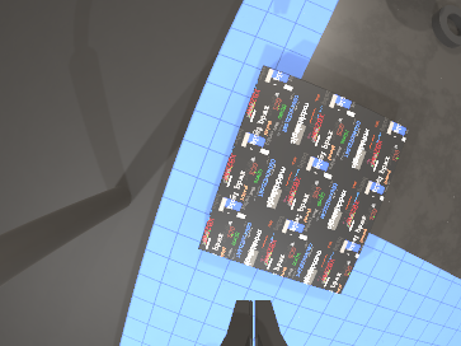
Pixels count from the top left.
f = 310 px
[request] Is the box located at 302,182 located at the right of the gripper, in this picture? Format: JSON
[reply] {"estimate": true}
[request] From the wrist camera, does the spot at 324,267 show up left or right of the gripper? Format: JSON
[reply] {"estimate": "right"}
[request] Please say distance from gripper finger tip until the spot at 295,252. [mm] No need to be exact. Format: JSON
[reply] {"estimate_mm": 217}
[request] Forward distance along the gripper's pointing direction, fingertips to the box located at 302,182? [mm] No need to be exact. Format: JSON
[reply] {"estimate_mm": 207}
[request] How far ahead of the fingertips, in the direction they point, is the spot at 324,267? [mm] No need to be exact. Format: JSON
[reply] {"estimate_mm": 204}
